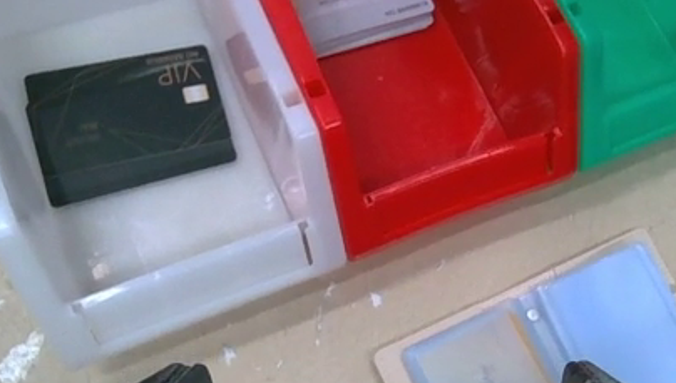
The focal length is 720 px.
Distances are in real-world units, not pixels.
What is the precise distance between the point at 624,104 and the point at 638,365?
0.124 meters

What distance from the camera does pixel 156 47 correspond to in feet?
1.230

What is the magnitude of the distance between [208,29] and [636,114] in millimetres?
217

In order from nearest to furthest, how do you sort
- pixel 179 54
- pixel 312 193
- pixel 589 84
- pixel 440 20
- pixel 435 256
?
pixel 312 193 < pixel 589 84 < pixel 435 256 < pixel 179 54 < pixel 440 20

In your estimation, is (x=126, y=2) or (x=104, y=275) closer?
(x=104, y=275)

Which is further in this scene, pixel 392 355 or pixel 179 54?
pixel 179 54

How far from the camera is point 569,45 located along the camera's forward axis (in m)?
0.305

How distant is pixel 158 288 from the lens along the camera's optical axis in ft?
0.930

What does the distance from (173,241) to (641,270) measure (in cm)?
22.3

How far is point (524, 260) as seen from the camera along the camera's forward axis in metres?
0.350

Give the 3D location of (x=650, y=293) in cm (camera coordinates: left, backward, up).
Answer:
(-15.1, -33.1, -4.9)

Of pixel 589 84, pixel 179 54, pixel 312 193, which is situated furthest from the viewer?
pixel 179 54

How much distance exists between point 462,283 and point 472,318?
2.0cm

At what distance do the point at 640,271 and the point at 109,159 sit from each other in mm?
256

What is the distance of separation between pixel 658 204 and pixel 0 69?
33.3 cm

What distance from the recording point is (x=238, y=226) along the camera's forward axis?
34.1 centimetres

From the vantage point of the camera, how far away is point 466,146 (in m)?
0.368

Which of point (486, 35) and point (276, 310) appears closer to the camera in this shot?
point (276, 310)

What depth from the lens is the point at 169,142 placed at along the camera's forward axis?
35.2 cm

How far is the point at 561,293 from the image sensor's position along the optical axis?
0.335 m

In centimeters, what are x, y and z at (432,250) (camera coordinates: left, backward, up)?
(-4.7, -34.8, -2.9)

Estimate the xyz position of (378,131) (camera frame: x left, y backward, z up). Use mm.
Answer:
(-22, -366, 30)

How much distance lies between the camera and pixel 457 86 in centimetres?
38.1
